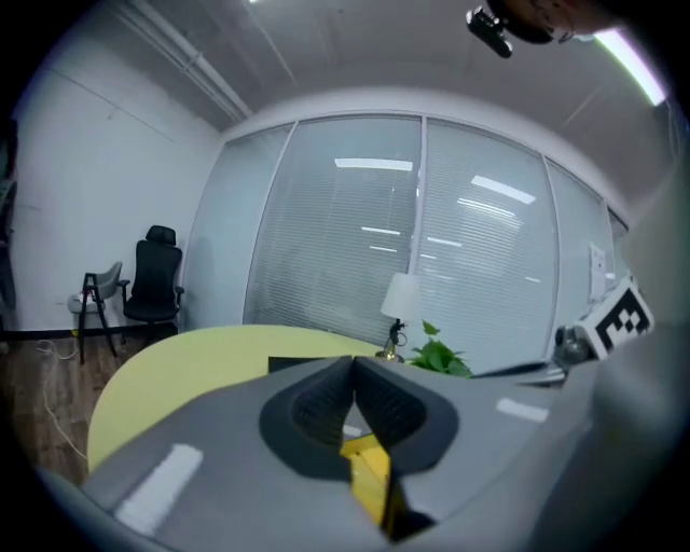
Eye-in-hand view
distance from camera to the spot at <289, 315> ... 102.9 centimeters
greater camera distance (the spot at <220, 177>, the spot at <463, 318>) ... the spot at <220, 177>
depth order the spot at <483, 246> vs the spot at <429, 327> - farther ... the spot at <483, 246>
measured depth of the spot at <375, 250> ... 93.3 centimeters
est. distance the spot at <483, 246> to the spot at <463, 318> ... 44.3 centimeters
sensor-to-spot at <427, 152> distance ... 89.0 centimeters
